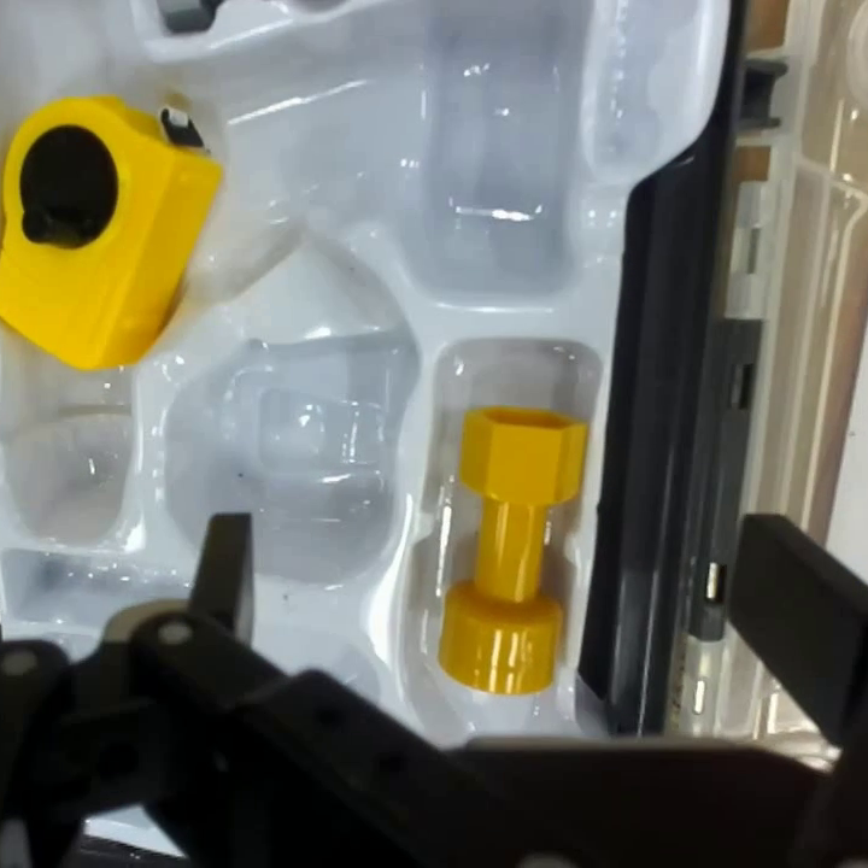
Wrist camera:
the yellow tape measure at (109,276) width estimate = 4.9 centimetres
